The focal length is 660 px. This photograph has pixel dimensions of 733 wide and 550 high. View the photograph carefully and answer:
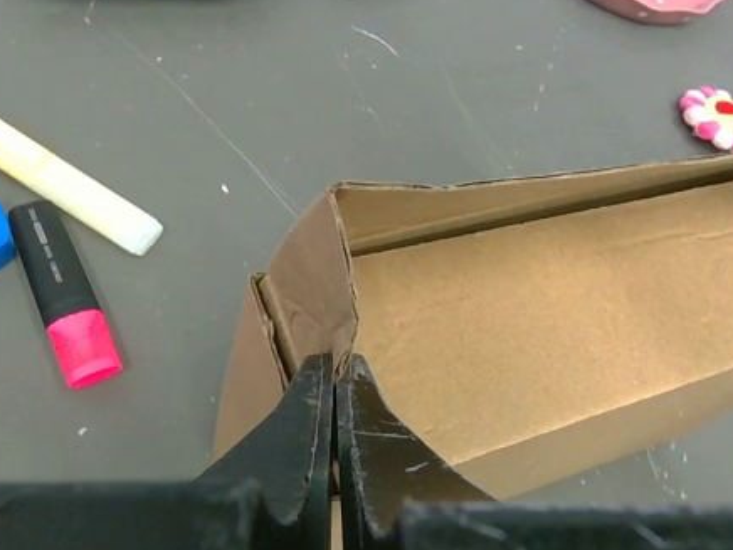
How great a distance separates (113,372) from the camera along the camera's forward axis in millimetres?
312

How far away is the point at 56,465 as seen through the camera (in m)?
0.29

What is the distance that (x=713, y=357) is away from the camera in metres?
0.20

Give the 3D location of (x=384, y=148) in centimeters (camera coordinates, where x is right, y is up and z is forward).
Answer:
(1.1, 8.3, 43.7)

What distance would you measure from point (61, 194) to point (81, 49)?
120 millimetres

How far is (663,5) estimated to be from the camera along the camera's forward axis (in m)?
0.58

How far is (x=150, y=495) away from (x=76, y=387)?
0.31 meters

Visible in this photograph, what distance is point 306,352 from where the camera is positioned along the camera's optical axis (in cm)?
15.4

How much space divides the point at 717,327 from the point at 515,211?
7.3 centimetres

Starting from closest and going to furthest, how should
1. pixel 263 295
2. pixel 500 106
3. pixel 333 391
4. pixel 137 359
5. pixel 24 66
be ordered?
pixel 333 391 < pixel 263 295 < pixel 137 359 < pixel 24 66 < pixel 500 106

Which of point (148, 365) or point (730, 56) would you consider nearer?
point (148, 365)

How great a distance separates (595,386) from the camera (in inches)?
7.15

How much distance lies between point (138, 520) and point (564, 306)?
0.17 meters

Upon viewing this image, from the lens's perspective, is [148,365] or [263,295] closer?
[263,295]

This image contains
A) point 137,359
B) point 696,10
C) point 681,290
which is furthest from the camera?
point 696,10

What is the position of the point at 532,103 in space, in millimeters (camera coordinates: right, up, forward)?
(123, 128, 499)

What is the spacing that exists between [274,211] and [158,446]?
152mm

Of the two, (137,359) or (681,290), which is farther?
(137,359)

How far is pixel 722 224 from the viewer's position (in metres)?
0.22

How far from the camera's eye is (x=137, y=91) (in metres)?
0.40

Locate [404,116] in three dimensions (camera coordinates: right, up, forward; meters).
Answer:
(0.025, 0.109, 0.456)

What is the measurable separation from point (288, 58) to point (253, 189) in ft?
0.38

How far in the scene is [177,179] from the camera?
38.2 cm
